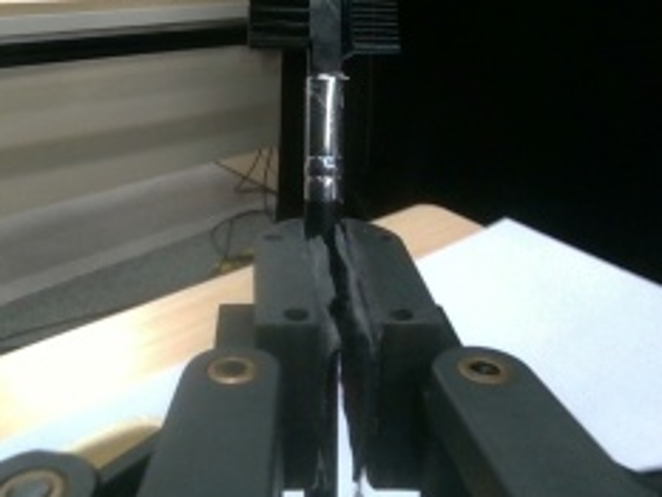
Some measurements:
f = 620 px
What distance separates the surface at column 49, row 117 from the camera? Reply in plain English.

The distance between the lens and the surface at column 49, row 117 is 1.4 m.

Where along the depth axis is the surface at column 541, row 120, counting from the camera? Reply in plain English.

From the viewpoint of this photo, the surface at column 541, row 120 is 1.2 m away.

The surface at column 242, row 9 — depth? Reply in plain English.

The surface at column 242, row 9 appears at a camera distance of 1.3 m.

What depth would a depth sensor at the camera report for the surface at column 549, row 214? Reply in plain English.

In this image, the depth of the surface at column 549, row 214 is roughly 1.3 m.

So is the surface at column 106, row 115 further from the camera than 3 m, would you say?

No.

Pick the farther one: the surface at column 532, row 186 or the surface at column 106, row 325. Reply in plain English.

Between the surface at column 532, row 186 and the surface at column 106, row 325, the object deeper in the scene is the surface at column 532, row 186.

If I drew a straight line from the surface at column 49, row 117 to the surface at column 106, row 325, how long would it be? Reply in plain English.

In the real scene, the surface at column 49, row 117 and the surface at column 106, row 325 are separated by 1.1 m, point to point.

